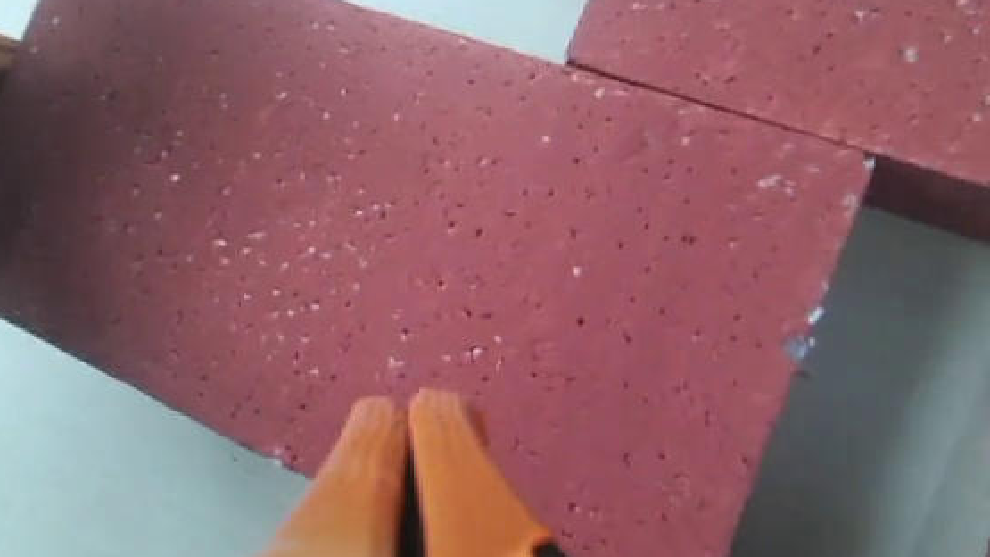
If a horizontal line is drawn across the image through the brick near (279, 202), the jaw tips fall below it.
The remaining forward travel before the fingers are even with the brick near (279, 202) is 11.2 centimeters.
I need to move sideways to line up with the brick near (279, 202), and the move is 3.3 centimeters to the left.
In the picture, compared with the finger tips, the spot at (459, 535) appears lower.
